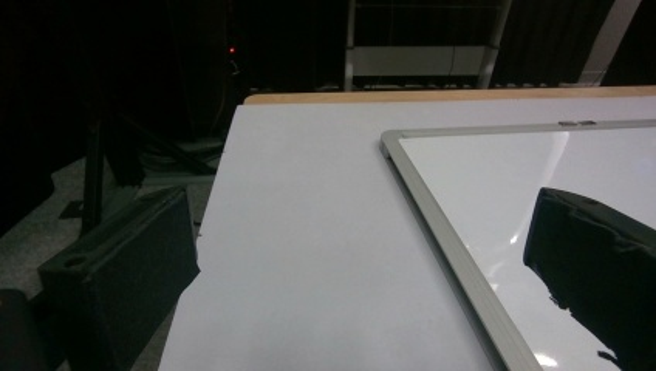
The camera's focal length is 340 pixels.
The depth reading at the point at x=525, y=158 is 13 inches.
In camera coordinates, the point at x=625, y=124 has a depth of 15 inches.
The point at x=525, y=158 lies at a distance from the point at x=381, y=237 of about 7 inches.
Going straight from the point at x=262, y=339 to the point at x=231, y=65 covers 55 inches.
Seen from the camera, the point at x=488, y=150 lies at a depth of 13 inches.
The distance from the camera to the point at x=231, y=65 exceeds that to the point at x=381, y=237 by 45 inches.
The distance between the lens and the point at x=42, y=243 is 40 inches.
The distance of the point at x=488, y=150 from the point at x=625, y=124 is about 8 inches.
